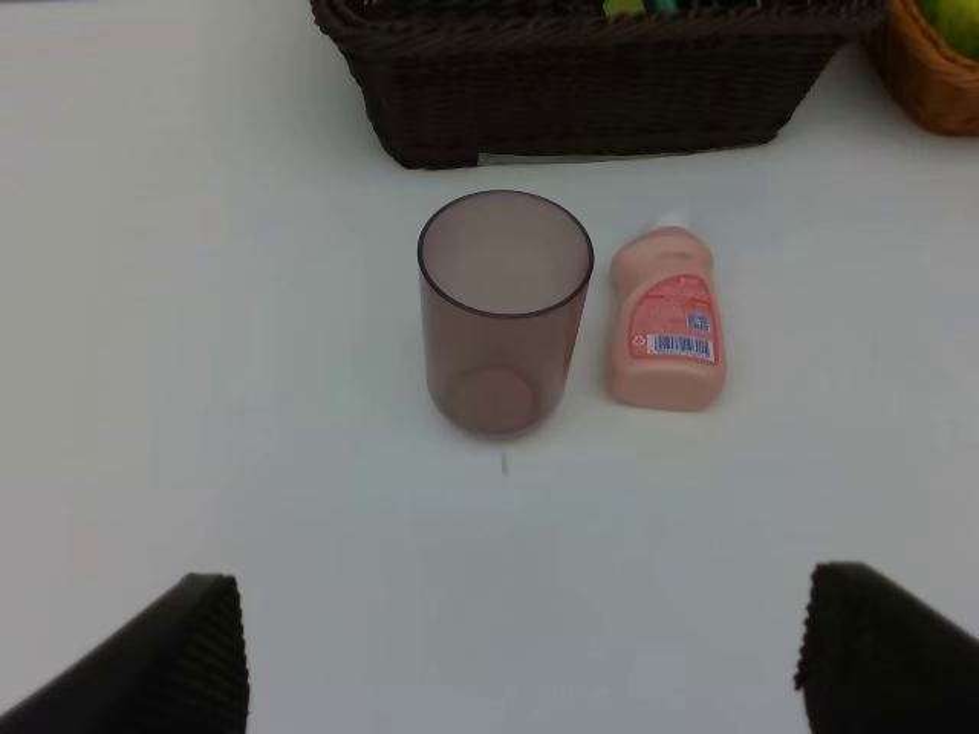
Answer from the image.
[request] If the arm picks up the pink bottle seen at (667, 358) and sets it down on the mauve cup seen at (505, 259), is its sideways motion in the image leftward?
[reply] yes
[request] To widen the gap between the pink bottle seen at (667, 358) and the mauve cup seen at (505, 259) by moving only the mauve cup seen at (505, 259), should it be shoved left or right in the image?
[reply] left
